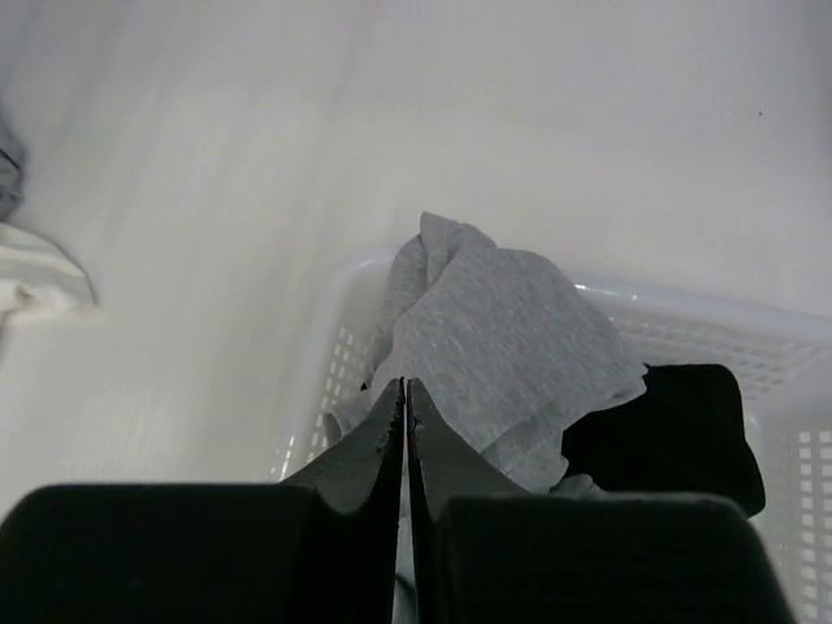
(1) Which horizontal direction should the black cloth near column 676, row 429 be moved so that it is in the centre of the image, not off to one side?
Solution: left
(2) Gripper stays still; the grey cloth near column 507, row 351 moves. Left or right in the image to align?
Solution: left
